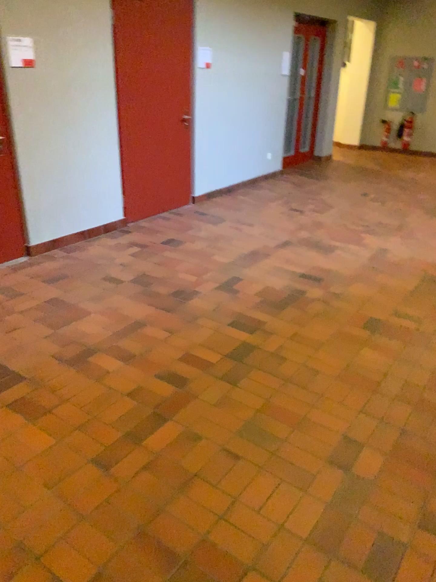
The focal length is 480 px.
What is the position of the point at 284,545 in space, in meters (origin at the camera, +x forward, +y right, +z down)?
(1.70, 0.24, 0.92)

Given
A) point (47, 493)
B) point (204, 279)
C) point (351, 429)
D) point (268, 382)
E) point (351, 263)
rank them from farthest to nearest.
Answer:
point (351, 263) > point (204, 279) > point (268, 382) > point (351, 429) > point (47, 493)

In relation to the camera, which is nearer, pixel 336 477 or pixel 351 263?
pixel 336 477

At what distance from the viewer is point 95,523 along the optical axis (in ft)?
5.83

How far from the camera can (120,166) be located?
4898mm

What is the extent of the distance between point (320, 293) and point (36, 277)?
7.19 ft

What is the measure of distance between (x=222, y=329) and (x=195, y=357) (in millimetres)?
352

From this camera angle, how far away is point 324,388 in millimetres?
2527

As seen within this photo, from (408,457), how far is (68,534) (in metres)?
1.42

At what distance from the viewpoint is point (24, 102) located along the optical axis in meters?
3.83

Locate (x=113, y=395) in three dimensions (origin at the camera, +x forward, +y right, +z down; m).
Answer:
(2.45, -0.53, 0.56)

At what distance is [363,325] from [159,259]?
1.84 m

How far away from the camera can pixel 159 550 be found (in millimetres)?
1681

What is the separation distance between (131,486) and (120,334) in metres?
1.22

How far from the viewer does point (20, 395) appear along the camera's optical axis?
2.44m

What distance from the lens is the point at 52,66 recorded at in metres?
3.94

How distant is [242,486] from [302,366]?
0.94 m

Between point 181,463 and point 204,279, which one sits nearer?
point 181,463

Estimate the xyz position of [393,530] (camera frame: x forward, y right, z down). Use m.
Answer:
(1.77, 0.64, 0.90)

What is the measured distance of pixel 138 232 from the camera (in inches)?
190

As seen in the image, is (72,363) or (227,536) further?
(72,363)

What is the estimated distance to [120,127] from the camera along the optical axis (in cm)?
480

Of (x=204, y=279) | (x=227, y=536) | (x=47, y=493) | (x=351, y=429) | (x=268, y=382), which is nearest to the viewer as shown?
(x=227, y=536)
